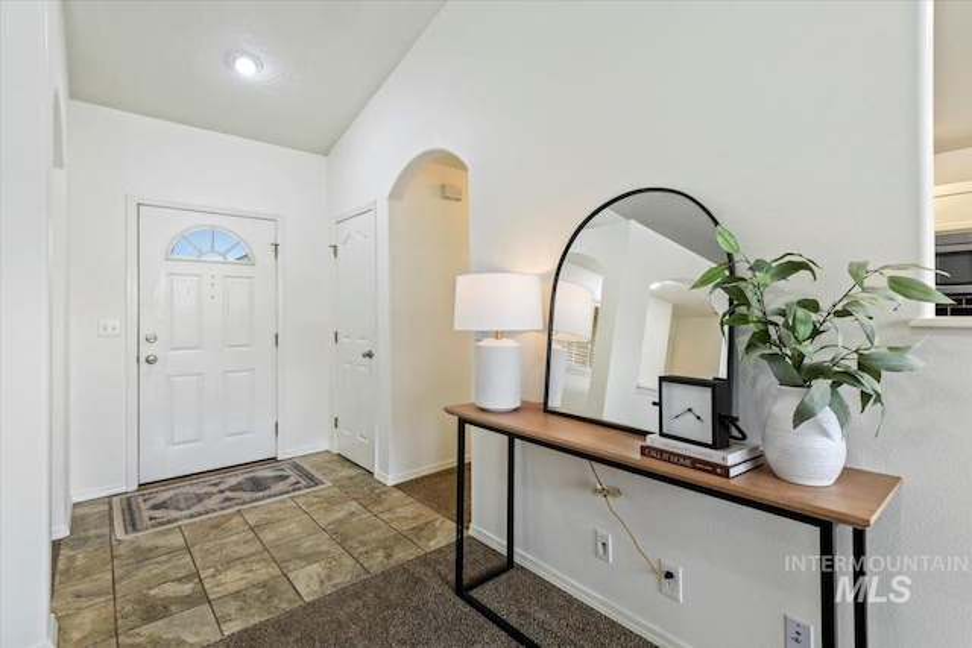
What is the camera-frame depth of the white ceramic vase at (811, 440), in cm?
112.9
